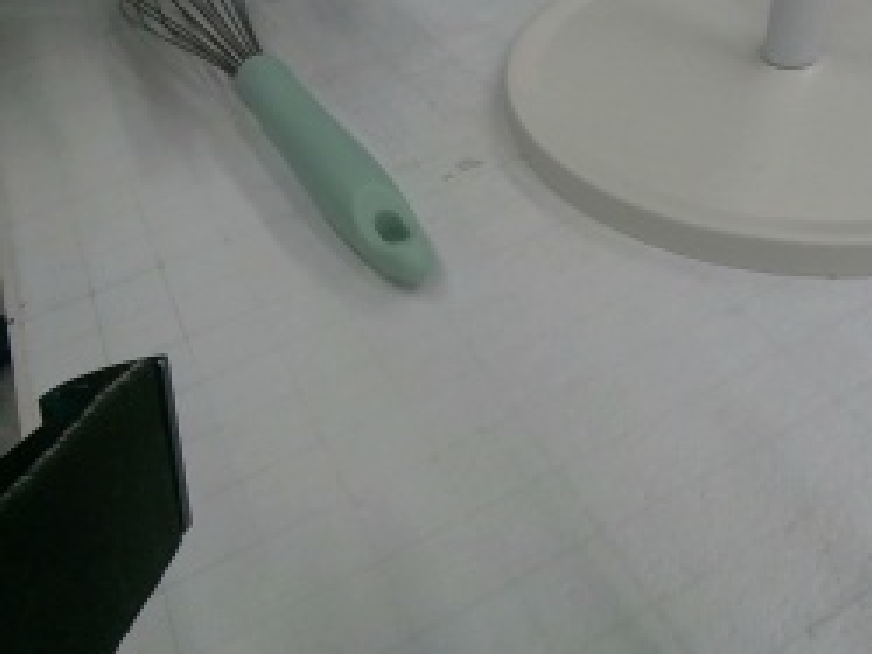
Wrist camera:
The mint-green handle measures 2.1 cm across.
In camera coordinates, the mint-green handle has a depth of 24.2 cm.
